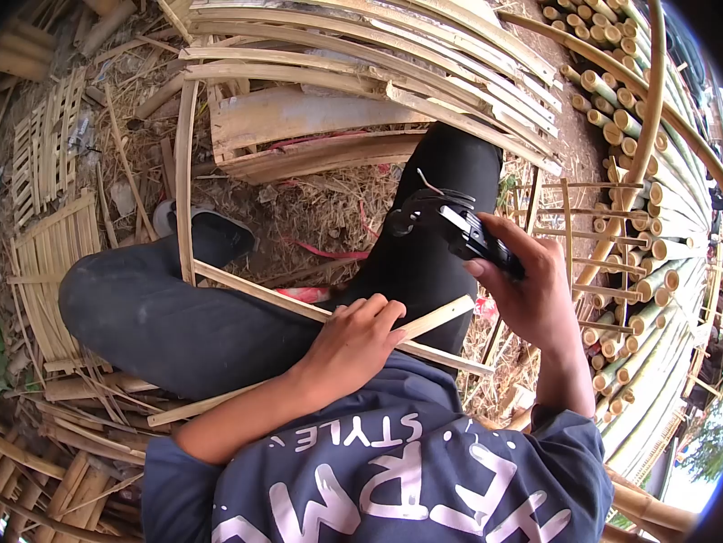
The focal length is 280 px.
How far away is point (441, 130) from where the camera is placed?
331 millimetres

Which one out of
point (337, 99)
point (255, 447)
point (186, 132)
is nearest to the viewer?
point (255, 447)

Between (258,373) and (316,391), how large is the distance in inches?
5.71

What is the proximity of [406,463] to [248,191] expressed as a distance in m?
0.706

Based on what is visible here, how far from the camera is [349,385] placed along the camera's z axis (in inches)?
10.99

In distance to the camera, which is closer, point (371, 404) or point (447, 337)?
point (371, 404)

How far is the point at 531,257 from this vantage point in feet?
0.587

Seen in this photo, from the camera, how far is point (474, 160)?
0.313m

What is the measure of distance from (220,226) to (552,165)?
65.7 centimetres

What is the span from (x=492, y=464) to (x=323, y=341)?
0.213 metres

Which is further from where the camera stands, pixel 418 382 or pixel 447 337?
pixel 447 337

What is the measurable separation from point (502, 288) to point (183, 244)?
40.4 cm

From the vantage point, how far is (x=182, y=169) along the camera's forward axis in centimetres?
29.6

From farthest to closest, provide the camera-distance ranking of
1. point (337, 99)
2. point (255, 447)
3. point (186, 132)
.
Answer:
1. point (337, 99)
2. point (186, 132)
3. point (255, 447)

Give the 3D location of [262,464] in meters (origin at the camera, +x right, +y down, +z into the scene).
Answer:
(-0.088, 0.177, 0.197)

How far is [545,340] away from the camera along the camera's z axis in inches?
7.65

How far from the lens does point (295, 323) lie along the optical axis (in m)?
0.414

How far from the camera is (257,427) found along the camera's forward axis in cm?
24.9

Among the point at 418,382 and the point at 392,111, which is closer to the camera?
the point at 418,382

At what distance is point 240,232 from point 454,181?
49.3 cm

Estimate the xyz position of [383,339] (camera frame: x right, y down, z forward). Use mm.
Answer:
(24, 72, 290)

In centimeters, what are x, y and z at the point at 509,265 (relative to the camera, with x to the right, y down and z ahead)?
(12.6, -0.6, 21.2)

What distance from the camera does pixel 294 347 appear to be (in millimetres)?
393
